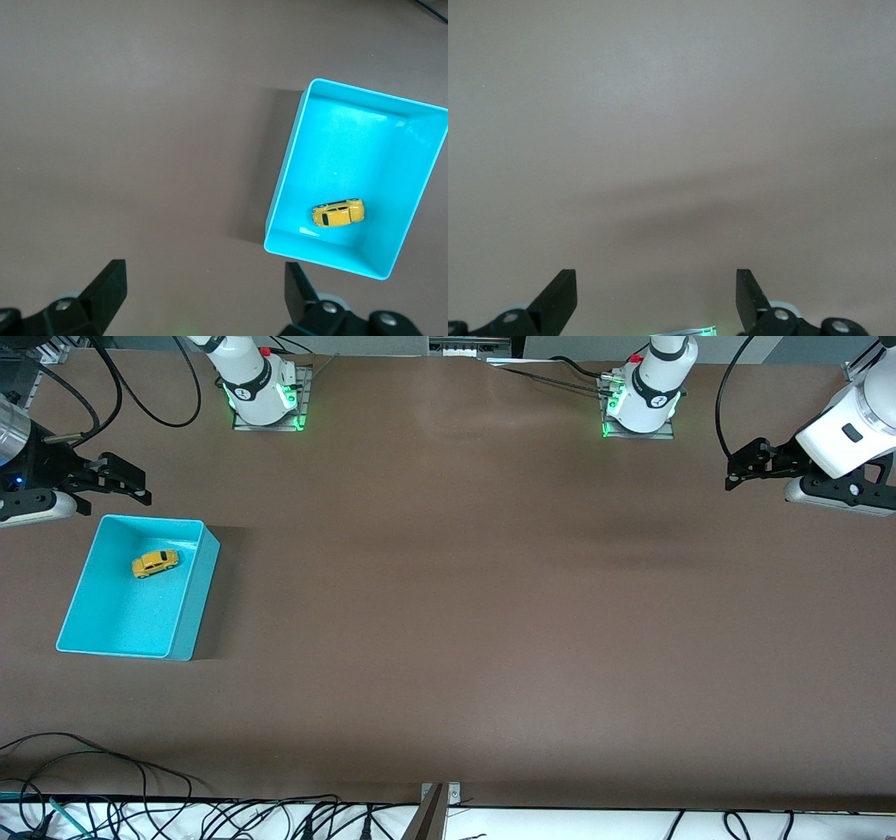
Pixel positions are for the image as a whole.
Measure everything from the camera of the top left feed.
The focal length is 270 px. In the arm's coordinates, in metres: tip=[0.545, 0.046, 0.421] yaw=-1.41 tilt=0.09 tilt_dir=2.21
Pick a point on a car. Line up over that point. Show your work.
Car: pixel (337, 213)
Where the gripper would land: (234, 166)
Error right in the picture: about 0.209 m
Error up in the picture: about -0.092 m
Picture right, in the arm's axes = (cos(yaw), sin(yaw)) = (cos(-1.41), sin(-1.41)) = (0.160, -0.987)
Picture up, in the arm's axes = (-sin(yaw), cos(yaw)) = (0.987, 0.160)
Move = error right * picture right + error up * picture up = 0.209 * (0.160, -0.987) + (-0.092) * (0.987, 0.160) = (-0.057, -0.221) m
Goal = tip + move = (0.545, 0.046) + (-0.057, -0.221) = (0.488, -0.175) m
Length of the move = sqrt((-0.057)^2 + (-0.221)^2) = 0.228 m
Lined up already (within 0.02 m)? 0.228 >= 0.02, so no
